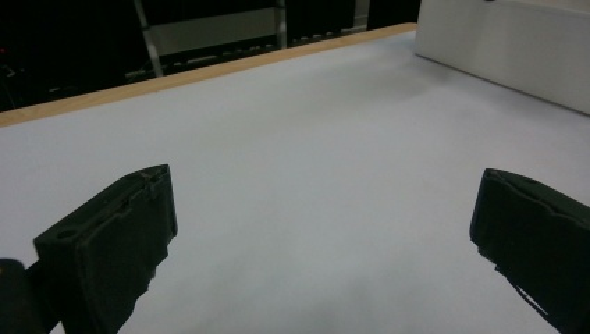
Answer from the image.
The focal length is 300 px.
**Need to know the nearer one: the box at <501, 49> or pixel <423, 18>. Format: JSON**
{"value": "box at <501, 49>"}

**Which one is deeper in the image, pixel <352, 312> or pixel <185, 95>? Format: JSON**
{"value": "pixel <185, 95>"}

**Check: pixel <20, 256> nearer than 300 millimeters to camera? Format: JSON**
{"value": true}

